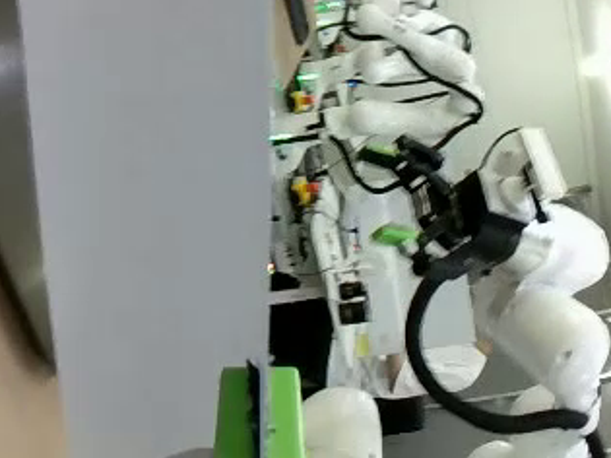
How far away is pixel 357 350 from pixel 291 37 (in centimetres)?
112.6

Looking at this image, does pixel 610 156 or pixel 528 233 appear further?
pixel 610 156

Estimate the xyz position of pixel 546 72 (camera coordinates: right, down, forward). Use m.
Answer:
(2.002, -1.254, 5.451)

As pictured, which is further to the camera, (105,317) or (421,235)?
(421,235)

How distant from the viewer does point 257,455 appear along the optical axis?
11.6 centimetres

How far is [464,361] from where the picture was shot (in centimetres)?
258.7

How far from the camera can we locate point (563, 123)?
5.62m

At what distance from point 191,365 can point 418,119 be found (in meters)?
2.15

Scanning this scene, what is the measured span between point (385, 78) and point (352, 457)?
6.206 ft

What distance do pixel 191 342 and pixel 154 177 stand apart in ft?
0.14

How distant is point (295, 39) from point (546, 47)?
12.088 feet

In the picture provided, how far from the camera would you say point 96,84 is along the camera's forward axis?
6.05 inches

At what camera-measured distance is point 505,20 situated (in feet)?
17.35

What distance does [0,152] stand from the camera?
595 millimetres

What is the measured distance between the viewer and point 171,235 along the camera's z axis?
0.16 metres

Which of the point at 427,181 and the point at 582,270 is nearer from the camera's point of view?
the point at 427,181

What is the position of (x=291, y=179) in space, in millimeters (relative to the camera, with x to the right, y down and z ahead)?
(-47, -172, 2433)

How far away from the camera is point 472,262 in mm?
687

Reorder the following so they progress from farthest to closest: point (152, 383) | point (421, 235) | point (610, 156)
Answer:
1. point (610, 156)
2. point (421, 235)
3. point (152, 383)

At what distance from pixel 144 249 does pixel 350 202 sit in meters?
2.39

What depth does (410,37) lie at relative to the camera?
210.2 cm

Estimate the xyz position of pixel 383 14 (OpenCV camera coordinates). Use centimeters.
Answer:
(24.7, -65.8, 208.7)

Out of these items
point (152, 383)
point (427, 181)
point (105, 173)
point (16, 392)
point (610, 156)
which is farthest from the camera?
point (610, 156)
